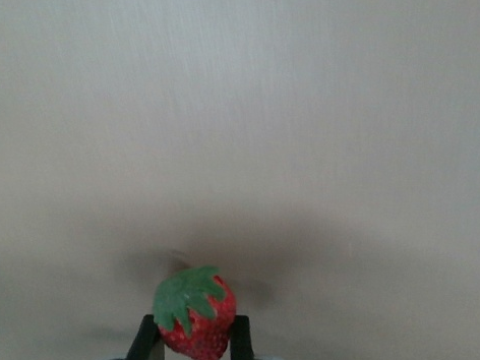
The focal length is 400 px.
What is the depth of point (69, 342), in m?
0.173
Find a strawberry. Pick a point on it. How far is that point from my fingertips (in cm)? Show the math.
Where the fingertips would meet: pixel (195, 339), depth ≈ 16.4 cm
Strawberry: pixel (194, 305), depth ≈ 13.6 cm
Ahead = object depth - fingertip depth = 13.6 - 16.4 = -2.8 cm
Right of the fingertips ≈ 0.2 cm
Down from the fingertips ≈ -2.2 cm
Straight-line distance = √(ahead² + right² + down²) = √((-2.8)² + 0.2² + (-2.2)²) = 3.6 cm
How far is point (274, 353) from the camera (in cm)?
17.2
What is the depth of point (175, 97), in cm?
15.8
